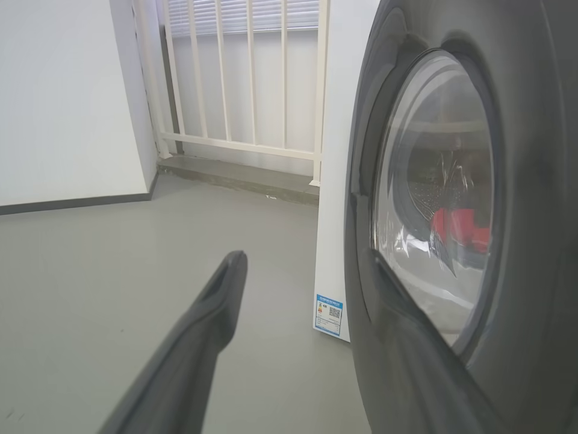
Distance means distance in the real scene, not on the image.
Straight-line distance, the spot at pixel column 111, row 308 to the spot at pixel column 42, row 122: 1.10 m.
The real-world distance between the spot at pixel column 301, row 413 and the spot at pixel column 224, row 129 is approximately 1.52 m.
When the spot at pixel column 224, row 129 and the spot at pixel column 111, row 308 are compared by distance to the camera, the closer is the spot at pixel column 111, row 308.
